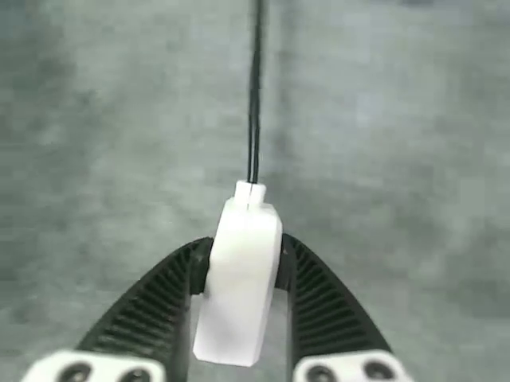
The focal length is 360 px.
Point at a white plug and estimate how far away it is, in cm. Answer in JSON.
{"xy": [245, 251], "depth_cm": 11.6}
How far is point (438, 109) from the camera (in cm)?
13.4
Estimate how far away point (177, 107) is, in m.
0.133
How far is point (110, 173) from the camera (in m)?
0.137
